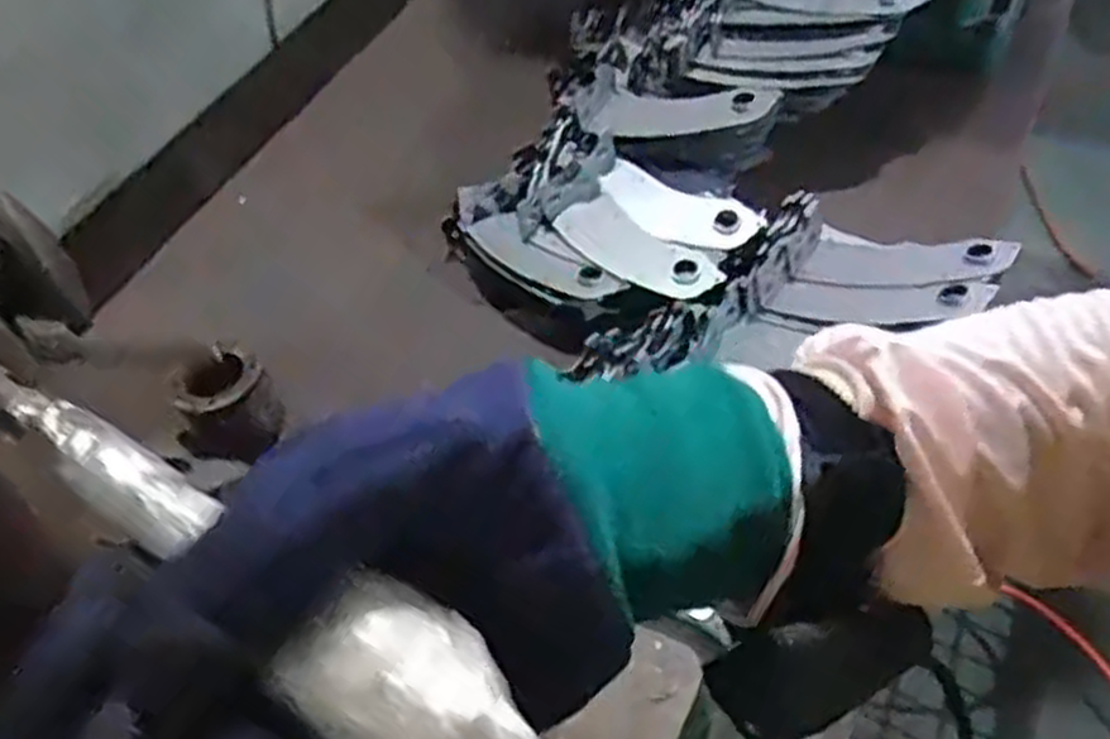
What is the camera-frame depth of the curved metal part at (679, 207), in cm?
89.5
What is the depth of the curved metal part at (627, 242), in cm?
87.0
